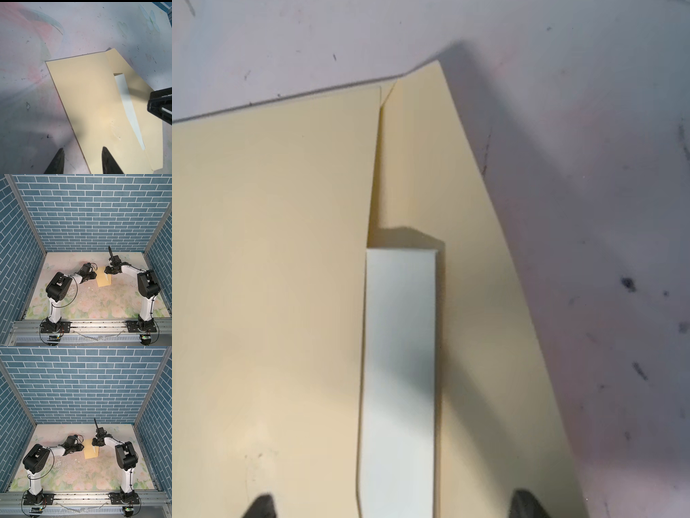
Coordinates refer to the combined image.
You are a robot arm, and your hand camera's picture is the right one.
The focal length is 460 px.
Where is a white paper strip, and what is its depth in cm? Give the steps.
Pixel: (400, 392)
Endpoints: (359, 442), (435, 443)
Apparent span = sqrt((435 - 359)**2 + (443 - 442)**2) = 76 px
Actual span ~ 2.2 cm
Depth = focal length * actual span / apparent span = 460 * 2.2 / 76 = 13.3 cm
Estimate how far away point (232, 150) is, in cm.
15.2
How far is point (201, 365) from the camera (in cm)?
15.7
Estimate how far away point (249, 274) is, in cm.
15.0
